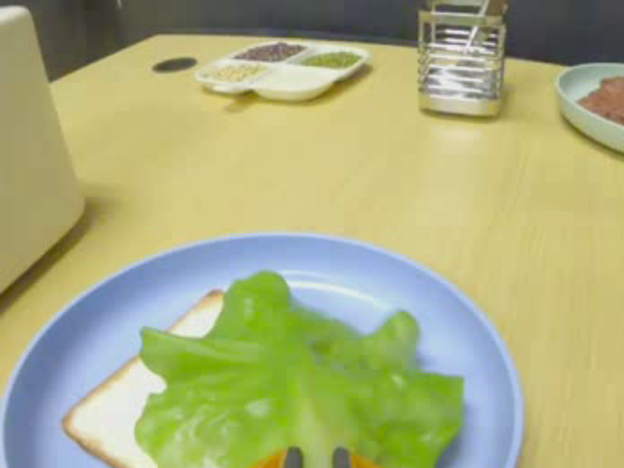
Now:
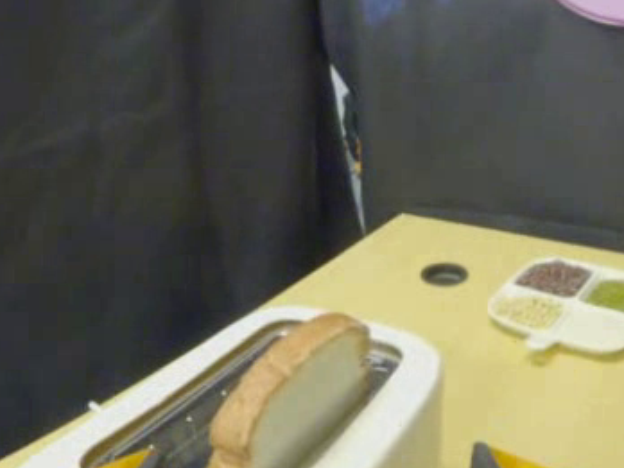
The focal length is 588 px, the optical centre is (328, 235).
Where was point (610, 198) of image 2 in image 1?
[352, 8]
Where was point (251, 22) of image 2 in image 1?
out of view
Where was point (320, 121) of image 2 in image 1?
out of view
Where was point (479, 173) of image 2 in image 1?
out of view
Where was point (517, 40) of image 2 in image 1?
out of view
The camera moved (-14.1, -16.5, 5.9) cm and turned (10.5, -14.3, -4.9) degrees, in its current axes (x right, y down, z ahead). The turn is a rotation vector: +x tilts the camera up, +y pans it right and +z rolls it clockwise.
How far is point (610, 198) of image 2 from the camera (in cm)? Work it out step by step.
Same point in image 1: (352, 8)
Lens distortion: too large to triangulate
Estimated depth: about 80.1 cm
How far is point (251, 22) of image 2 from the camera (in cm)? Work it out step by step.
Same point in image 1: out of view, so can't triangulate
Estimated depth: about 81.9 cm
